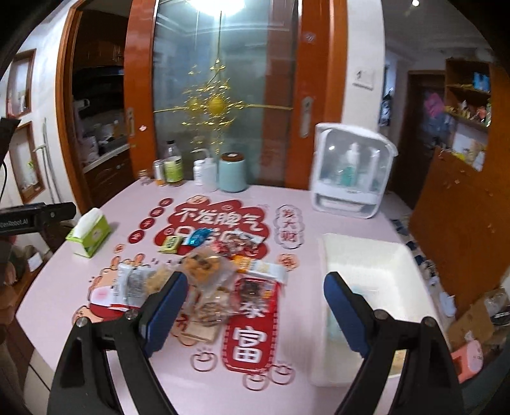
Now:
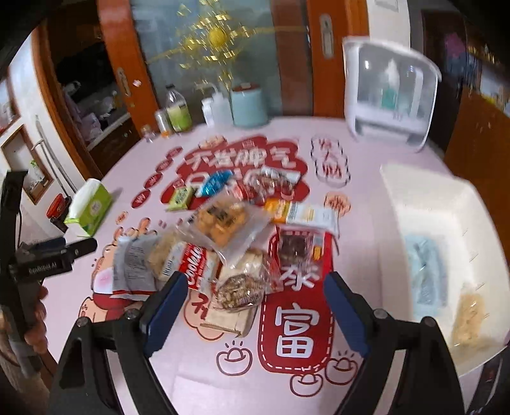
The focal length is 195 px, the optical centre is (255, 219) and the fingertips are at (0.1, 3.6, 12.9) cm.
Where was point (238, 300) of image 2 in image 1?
[211, 317]
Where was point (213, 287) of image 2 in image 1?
[193, 308]
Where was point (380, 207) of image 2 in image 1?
[317, 266]
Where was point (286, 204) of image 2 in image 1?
[249, 259]
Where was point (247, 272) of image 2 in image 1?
[218, 301]
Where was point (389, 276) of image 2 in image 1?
[319, 314]
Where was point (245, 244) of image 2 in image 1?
[217, 284]
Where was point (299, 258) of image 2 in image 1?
[254, 297]
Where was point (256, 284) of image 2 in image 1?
[224, 309]
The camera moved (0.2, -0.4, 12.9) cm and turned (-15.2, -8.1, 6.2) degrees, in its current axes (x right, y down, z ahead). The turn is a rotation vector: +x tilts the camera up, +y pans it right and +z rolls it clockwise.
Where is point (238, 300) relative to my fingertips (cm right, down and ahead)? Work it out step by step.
Match in image 1: (211, 317)
Lens distortion: too large to triangulate
Depth by eye ≈ 20.5 cm
Right of the camera ≈ -1.9 cm
Down from the camera ≈ 9.0 cm
Offset = (right, down, depth) - fingertips = (-1.9, 9.0, 20.5) - (0.1, 3.6, 12.9) = (-2.0, 5.4, 7.6) cm
Would the fingertips close on that exact spot? no
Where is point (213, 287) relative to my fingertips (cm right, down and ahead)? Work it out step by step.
Match in image 1: (193, 308)
Lens distortion: too large to triangulate
Depth by eye ≈ 24.3 cm
Right of the camera ≈ -5.6 cm
Down from the camera ≈ 8.9 cm
Offset = (right, down, depth) - fingertips = (-5.6, 8.9, 24.3) - (0.1, 3.6, 12.9) = (-5.7, 5.3, 11.4) cm
Would the fingertips close on that exact spot? no
